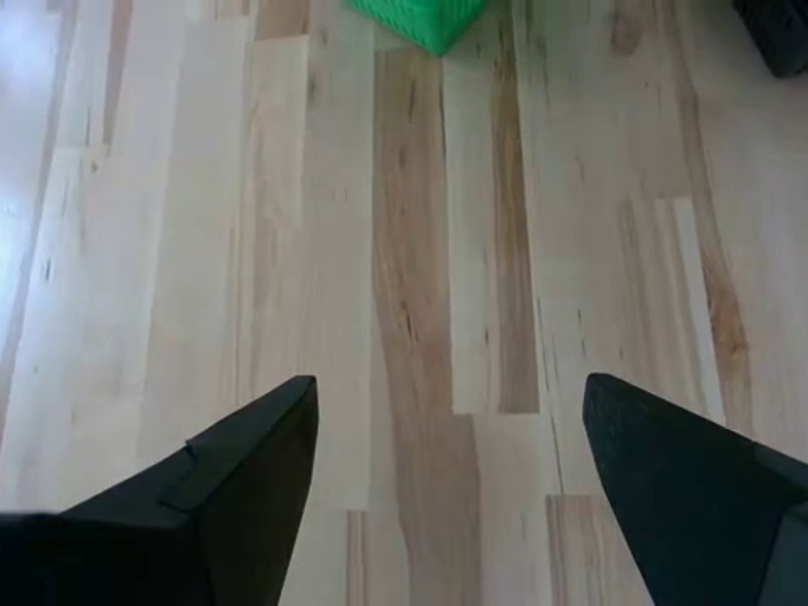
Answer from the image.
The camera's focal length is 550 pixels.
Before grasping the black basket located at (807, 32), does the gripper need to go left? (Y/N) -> N
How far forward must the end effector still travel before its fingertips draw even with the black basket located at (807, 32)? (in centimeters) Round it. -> 20
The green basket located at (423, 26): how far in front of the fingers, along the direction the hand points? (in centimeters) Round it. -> 26
